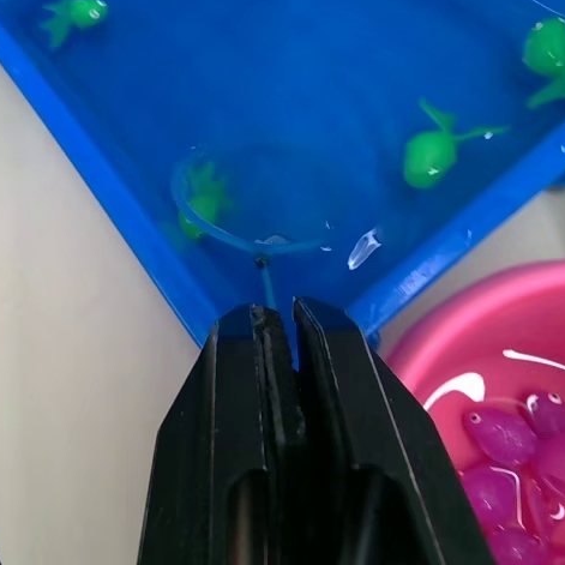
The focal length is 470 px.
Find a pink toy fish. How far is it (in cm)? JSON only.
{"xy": [502, 433], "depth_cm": 15.9}
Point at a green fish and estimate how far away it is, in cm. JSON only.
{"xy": [550, 55], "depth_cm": 18.7}
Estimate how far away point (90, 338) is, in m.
0.222
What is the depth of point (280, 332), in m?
0.078
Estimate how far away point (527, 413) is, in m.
0.162
